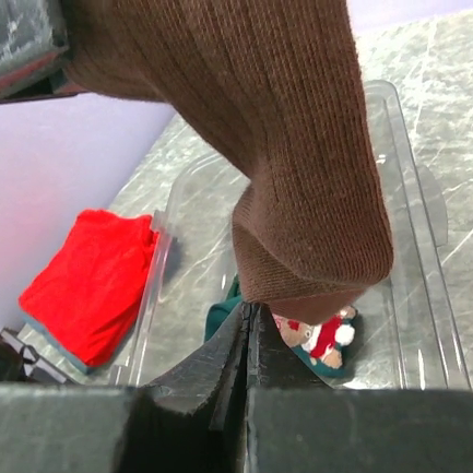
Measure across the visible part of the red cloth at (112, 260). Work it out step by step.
Physical size ≈ 22.3 cm
Edge pixels: (56, 340), (146, 215)
Size in pixels = √((146 - 56)² + (340 - 215)²) = 154 px
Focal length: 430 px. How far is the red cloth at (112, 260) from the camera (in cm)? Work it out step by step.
Depth = focal length · physical size / size in pixels = 430 · 22.3 / 154 = 62.3 cm
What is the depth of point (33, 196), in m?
0.804
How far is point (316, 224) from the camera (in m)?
0.119
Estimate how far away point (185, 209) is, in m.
0.711
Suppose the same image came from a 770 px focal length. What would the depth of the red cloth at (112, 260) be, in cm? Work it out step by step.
Depth = focal length · physical size / size in pixels = 770 · 22.3 / 154 = 111.5 cm
